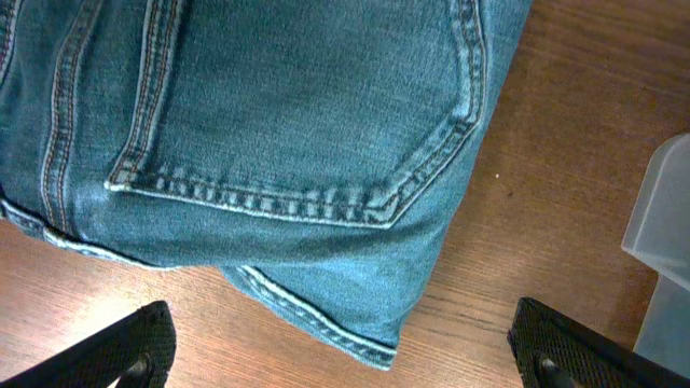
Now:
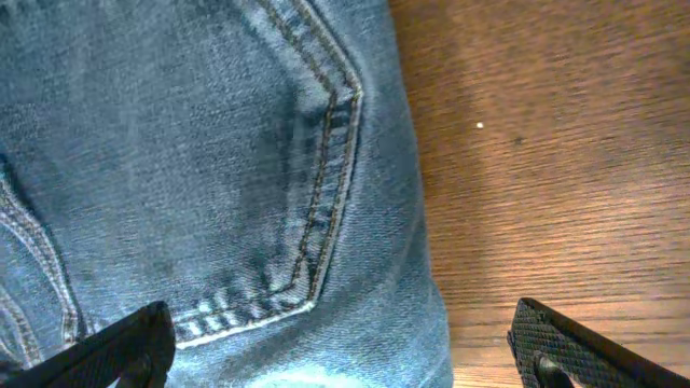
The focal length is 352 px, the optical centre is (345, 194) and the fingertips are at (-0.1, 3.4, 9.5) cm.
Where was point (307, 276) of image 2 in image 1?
[394, 207]
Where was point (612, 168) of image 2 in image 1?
[544, 232]
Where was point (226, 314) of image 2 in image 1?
[326, 207]
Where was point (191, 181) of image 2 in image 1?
[362, 111]
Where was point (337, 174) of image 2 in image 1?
[443, 158]
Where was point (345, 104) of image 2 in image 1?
[468, 123]
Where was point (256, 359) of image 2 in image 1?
[329, 247]
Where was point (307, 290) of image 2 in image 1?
[390, 216]
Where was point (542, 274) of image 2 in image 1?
[482, 276]
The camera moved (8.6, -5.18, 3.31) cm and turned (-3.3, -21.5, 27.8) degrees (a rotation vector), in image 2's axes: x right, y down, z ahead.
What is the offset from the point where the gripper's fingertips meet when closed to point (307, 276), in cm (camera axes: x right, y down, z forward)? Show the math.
In image 1: (394, 207)
Lens distortion: small
Corrected for the turn = (394, 207) rotated by (3.3, 21.5, -27.8) degrees = (533, 125)
Disparity in x = 533 − 307 = 226 px
Pixels from centre = 533 − 345 = 188 px
Depth = (focal length × move right − pixels from centre × move ahead) ÷ disparity = (352 × 8.6 − 188 × 3.31) ÷ 226 = (3027.2 − 622.28) ÷ 226 = 2404.92 ÷ 226 = 10.6 cm
Right of the camera = (x − centre x) × depth ÷ focal length = (307 − 345) × 10.6 ÷ 352 = -1.1 cm
Down from the camera = (y − centre y) × depth ÷ focal length = (276 − 194) × 10.6 ÷ 352 = 2.5 cm
From the fingertips = (right, down, depth) − fingertips = (-1.1, 2.5, 10.6) − (-0.1, 3.4, 9.5) = (-1.0, -0.9, 1.1) cm
Between the fingers? maybe
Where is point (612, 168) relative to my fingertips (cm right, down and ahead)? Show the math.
In image 1: (544, 232)
Lens distortion: small
Corrected for the turn = (544, 232) rotated by (3.3, 21.5, -27.8) degrees = (761, 48)
Disparity in x = 761 − 612 = 149 px
Pixels from centre = 761 − 345 = 416 px
Depth = (focal length × move right − pixels from centre × move ahead) ÷ disparity = (352 × 8.6 − 416 × 3.31) ÷ 149 = (3027.2 − 1376.96) ÷ 149 = 1650.24 ÷ 149 = 11.1 cm
Right of the camera ≈ 8.6 cm
Down from the camera ≈ -0.8 cm
From the fingertips = (right, down, depth) − fingertips = (8.6, -0.8, 11.1) − (-0.1, 3.4, 9.5) = (8.7, -4.2, 1.6) cm
Between the fingers? no
